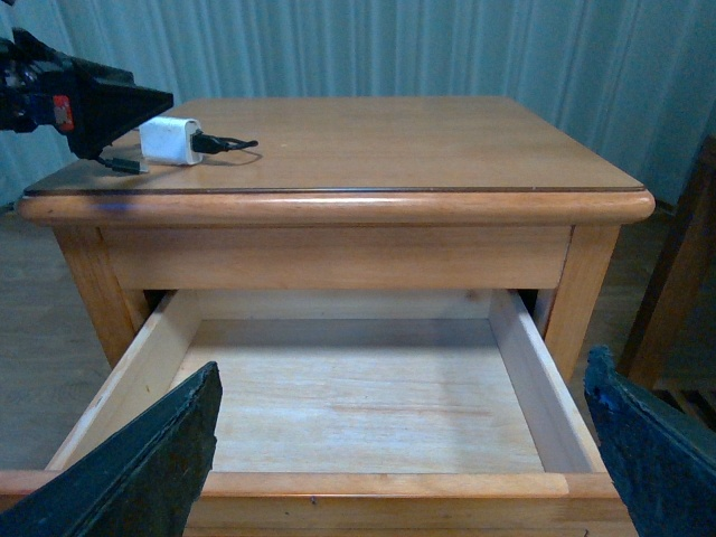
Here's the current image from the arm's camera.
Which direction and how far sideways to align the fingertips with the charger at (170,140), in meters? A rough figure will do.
left 0.17 meters
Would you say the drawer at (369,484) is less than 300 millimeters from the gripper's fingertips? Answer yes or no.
yes
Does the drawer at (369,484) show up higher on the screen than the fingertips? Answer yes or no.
no
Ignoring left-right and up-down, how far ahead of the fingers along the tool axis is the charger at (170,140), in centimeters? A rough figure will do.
31 centimeters
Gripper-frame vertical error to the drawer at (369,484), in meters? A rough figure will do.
down 0.14 meters
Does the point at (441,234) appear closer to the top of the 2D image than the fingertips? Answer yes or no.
yes
